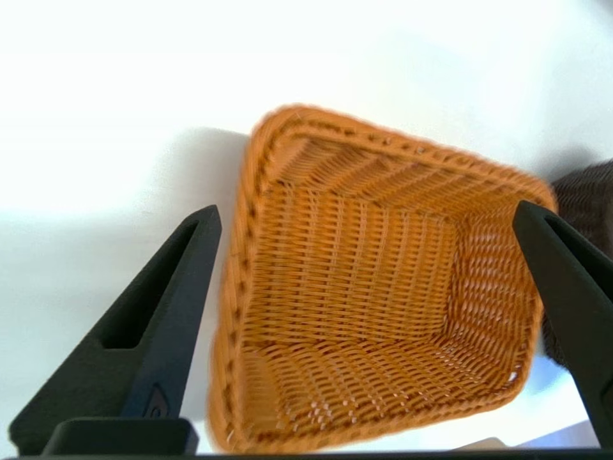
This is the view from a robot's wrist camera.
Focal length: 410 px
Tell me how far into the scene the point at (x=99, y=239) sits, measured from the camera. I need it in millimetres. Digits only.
255
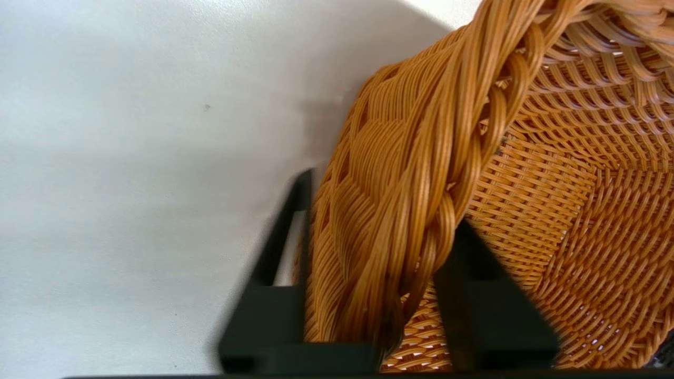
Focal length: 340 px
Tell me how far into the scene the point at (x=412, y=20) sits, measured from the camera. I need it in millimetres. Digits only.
144
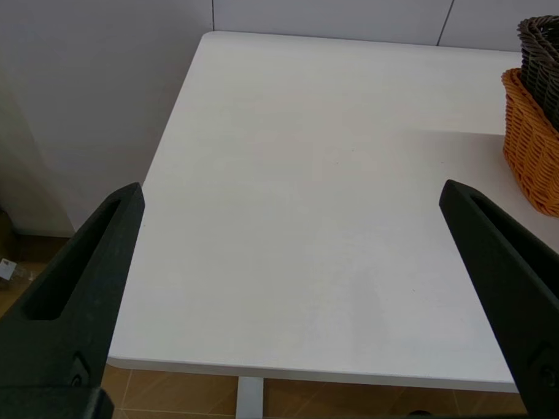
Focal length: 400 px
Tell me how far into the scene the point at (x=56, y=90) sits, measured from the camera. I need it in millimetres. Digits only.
758
